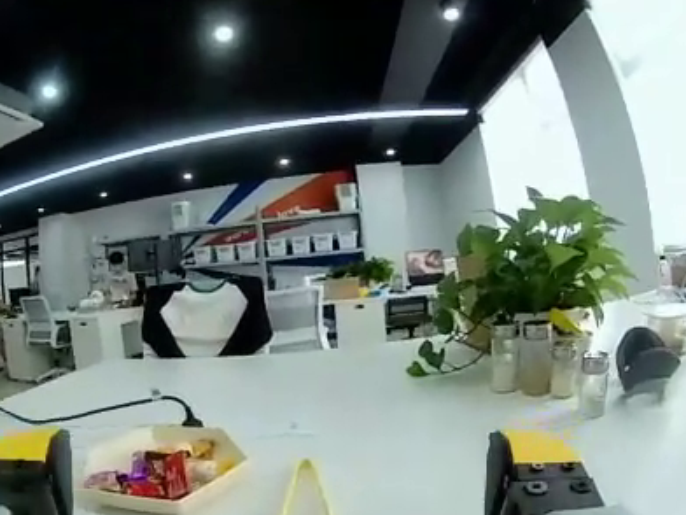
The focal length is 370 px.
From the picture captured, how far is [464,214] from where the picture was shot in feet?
15.67

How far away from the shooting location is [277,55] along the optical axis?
283.4 cm

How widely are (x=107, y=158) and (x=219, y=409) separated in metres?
3.99

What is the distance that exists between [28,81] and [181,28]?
1495 mm

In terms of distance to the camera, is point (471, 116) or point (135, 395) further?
point (471, 116)

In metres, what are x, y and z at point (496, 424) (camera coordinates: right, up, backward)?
(0.232, -0.236, -0.465)

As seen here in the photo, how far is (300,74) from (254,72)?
0.43 meters

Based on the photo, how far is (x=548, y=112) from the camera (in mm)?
2622

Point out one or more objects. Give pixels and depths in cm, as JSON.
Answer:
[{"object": "plant", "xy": [532, 272], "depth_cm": 58.4}, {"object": "snacks", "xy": [142, 470], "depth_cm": 33.5}]

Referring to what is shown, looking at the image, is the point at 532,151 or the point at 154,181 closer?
the point at 532,151

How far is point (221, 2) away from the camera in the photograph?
204.9 cm

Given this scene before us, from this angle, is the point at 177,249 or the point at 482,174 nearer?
the point at 482,174

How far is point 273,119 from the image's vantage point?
368.2 centimetres

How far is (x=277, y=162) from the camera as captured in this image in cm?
518.2

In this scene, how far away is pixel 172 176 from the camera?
496.1 centimetres

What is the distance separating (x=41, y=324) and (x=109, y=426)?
11.405 ft

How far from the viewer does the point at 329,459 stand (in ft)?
1.38

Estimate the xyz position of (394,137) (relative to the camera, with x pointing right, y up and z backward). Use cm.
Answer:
(73.6, 161.8, -479.7)
